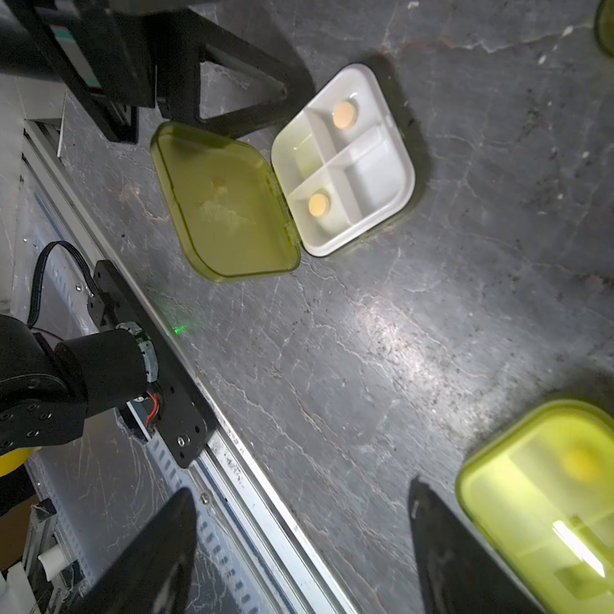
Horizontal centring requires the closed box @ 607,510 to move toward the left.
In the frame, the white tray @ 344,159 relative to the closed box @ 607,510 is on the left.
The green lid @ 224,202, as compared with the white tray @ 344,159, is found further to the left in the image.
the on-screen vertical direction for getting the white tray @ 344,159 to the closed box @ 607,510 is down
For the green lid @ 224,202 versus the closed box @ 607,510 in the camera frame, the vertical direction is up.
